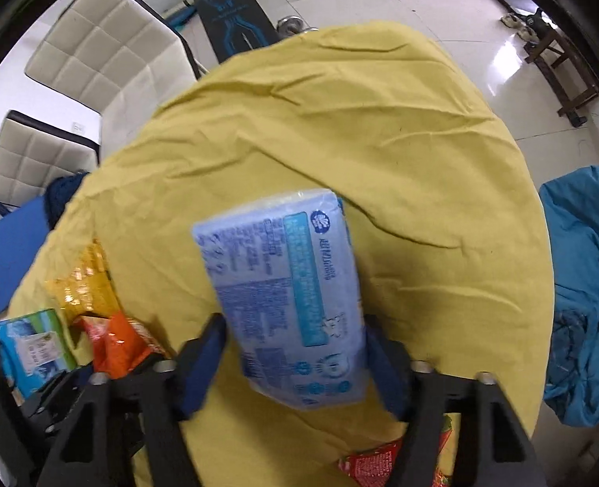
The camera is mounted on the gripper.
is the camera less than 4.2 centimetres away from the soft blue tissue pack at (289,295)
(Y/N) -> N.
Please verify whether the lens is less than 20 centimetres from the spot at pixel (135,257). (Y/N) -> Y.
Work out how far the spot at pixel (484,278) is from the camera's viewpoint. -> 10.2 centimetres.
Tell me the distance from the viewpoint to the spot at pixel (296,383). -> 9.9 centimetres.
